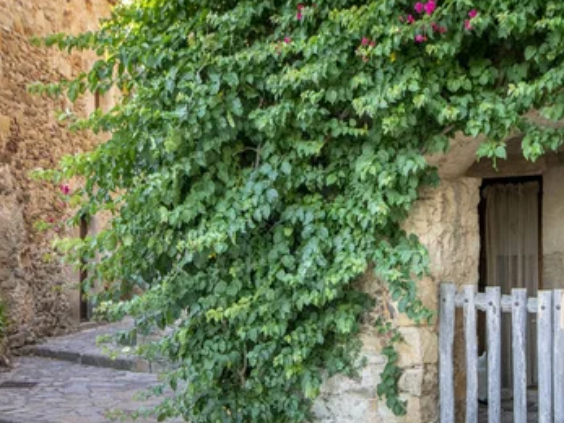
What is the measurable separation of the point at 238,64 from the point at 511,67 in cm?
157

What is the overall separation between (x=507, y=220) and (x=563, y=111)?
302 cm

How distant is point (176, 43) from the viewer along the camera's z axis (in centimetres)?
500

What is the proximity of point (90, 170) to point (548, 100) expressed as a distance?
2.86 m

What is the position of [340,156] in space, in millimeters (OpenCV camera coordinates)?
(352, -326, 4765)

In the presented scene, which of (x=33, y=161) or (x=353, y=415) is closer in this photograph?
(x=353, y=415)

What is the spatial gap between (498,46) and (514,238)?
296cm

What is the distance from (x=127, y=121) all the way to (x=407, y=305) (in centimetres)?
207

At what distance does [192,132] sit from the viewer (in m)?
4.74

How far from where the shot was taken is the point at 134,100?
498cm

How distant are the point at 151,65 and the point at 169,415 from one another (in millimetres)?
2246

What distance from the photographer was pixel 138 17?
17.2 feet

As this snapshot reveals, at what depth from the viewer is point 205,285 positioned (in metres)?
4.92

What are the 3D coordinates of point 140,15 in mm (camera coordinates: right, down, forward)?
(-920, -1274, 5242)

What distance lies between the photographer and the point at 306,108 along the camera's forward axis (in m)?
4.52

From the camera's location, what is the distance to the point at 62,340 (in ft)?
36.2

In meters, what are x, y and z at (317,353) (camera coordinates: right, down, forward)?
(0.22, 0.88, 4.86)

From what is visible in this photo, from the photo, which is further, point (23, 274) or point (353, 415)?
point (23, 274)

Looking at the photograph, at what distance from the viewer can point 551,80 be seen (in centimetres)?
412

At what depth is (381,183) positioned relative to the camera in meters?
4.43

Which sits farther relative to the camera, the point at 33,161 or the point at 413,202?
the point at 33,161
